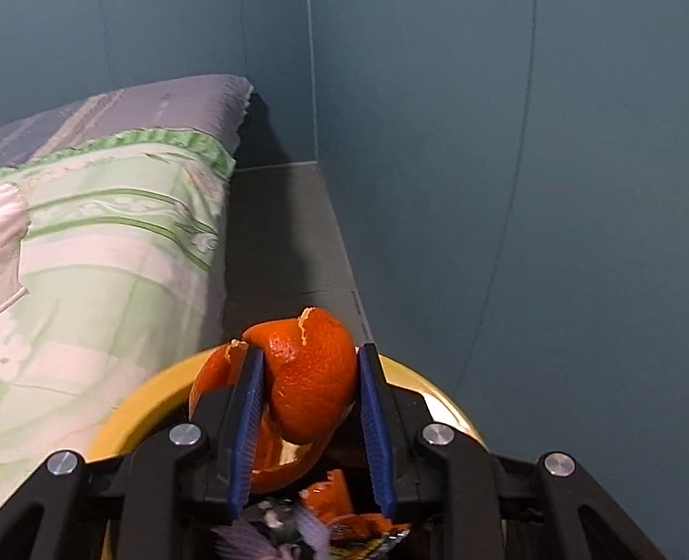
How much farther from the viewer is the spot at (263, 85) than the spot at (200, 408)?
Answer:
57.8 inches
What depth would a depth sensor at the camera report for the spot at (330, 396)?
Answer:
4.2 inches
What's the z-distance of the spot at (61, 143) from the camera?
Answer:
37.1 inches
What's the camera's distance to the spot at (9, 283)?
Answer:
15.7 inches
Out of the spot at (500, 61) and the spot at (199, 15), which one is the farther away?
Answer:
the spot at (199, 15)
Roughly how far is the spot at (9, 283) from the spot at (61, 143) in the actual scene?
Answer:
30.8 inches
